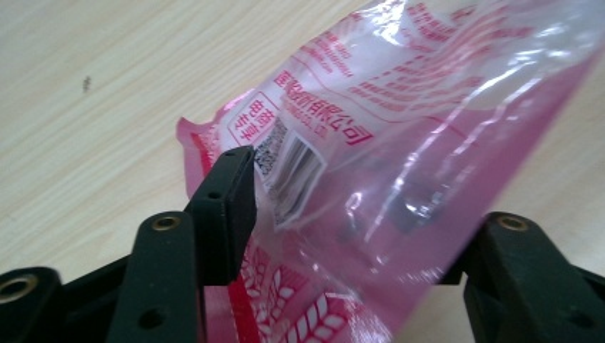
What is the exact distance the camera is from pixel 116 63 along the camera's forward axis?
23.2 cm

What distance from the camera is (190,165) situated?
0.574 feet

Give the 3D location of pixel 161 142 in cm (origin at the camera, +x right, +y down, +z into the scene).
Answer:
(-8.8, -1.9, 19.4)

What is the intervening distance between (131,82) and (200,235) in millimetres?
190

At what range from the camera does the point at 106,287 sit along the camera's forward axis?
6.7 centimetres

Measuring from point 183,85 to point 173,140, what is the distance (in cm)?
4.2

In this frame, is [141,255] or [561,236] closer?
[141,255]

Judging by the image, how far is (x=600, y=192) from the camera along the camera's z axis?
0.429 feet

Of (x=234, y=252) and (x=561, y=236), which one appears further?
(x=561, y=236)

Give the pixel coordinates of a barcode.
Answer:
(297, 172)

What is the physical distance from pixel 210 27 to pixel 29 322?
21.7 centimetres

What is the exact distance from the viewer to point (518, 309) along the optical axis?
52 millimetres

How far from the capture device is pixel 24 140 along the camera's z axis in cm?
22.3

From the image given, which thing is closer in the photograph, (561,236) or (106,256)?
(561,236)

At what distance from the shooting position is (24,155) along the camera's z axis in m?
0.218

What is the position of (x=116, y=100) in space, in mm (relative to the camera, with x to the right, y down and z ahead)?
(-131, -50, 217)

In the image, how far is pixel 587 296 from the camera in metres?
0.051

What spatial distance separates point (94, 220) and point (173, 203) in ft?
0.172
